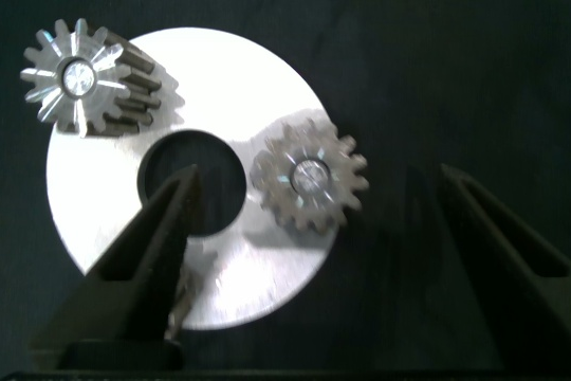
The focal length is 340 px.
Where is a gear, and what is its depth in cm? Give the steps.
Location: (92, 78)
Opposite edges: (65, 132), (114, 35)
Size in the image = √((114 − 65)² + (132 − 35)²) = 109 px
Real size ≈ 4.1 cm
Depth = focal length × real size ÷ size in the image = 340 × 4.1 ÷ 109 = 12.8 cm
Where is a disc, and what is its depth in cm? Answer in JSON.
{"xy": [244, 94], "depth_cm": 15.0}
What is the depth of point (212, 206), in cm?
16.2
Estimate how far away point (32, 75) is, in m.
0.13
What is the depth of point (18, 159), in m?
0.17
